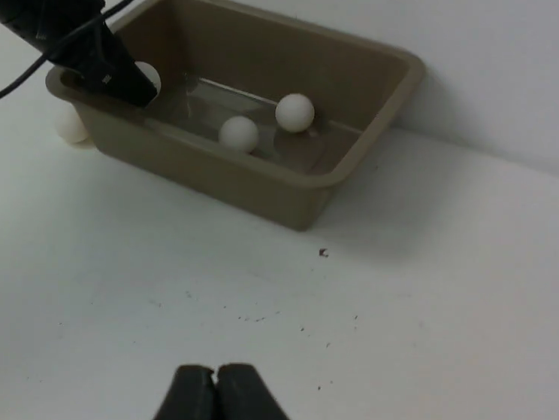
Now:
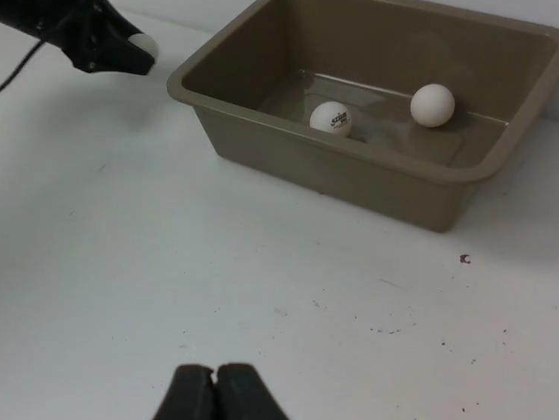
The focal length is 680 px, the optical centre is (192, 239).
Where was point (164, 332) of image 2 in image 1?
[42, 323]
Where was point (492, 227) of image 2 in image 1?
[347, 226]
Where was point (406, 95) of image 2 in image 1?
[273, 102]
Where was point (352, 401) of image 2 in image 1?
hidden
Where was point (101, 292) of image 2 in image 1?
out of view
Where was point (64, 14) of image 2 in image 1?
moved
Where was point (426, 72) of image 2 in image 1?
[292, 82]
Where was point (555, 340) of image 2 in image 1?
[397, 327]
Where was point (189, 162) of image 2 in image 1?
[70, 157]
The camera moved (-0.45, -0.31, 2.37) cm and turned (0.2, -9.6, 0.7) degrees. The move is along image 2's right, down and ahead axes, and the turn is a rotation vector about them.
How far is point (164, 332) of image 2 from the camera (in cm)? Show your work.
In image 1: (42, 323)
Lens distortion: small
Corrected for the turn = (42, 323) rotated by (-0.2, 9.6, -0.7) degrees = (159, 325)
Shift in y = 325 - 332 = -7 px, too small to triangulate
Estimated depth: about 55.2 cm
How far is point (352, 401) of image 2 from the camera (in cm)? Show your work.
In image 1: hidden, so can't triangulate
Estimated depth: about 48.5 cm
